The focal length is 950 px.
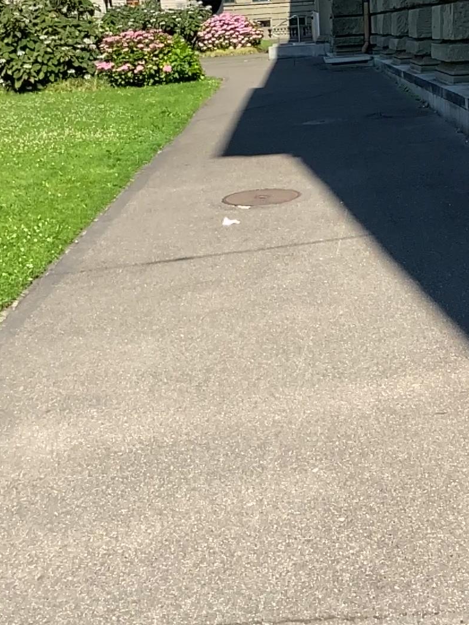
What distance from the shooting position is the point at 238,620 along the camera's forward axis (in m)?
2.48

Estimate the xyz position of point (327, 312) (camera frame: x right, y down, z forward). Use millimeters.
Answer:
(464, 3, 4712)

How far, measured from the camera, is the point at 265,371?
412 cm

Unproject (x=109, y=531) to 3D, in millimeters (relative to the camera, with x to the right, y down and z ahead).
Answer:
(-378, 663, 2980)

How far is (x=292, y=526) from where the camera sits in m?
2.89

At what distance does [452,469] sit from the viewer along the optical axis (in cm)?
312

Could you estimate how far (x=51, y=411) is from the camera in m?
3.94

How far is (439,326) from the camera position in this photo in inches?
175

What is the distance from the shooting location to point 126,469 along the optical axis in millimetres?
3367

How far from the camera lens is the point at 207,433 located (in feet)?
11.8

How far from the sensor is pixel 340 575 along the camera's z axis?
2.61m
